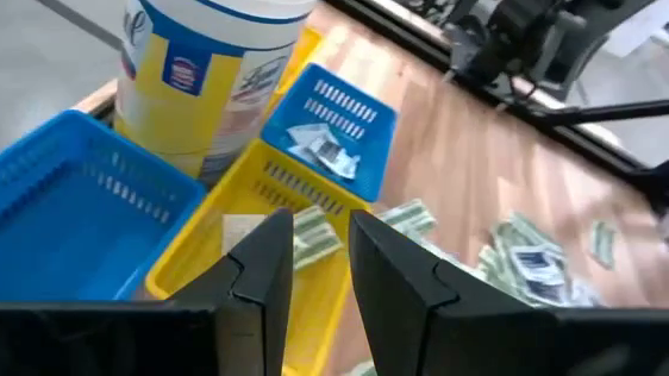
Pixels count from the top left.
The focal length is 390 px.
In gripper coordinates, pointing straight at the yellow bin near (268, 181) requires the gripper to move down.
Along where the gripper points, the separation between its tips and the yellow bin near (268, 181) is 214 mm.
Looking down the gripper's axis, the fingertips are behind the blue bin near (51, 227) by 135 mm.
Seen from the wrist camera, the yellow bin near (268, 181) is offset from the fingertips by 30 mm left.
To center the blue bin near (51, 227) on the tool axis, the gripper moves 175 mm left and 75 mm down.
